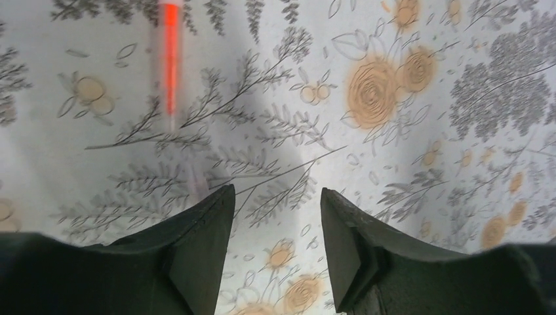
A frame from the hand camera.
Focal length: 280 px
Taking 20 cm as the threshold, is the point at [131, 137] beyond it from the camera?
no
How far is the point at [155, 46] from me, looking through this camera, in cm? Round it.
It's 12 cm away.
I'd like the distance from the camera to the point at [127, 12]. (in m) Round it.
Maybe 0.12 m.
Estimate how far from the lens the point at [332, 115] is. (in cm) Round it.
It's roughly 17 cm from the lens.
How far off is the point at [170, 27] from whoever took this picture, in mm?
Maybe 120 mm.
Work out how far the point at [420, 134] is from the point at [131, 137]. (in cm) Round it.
Best guess: 19 cm.
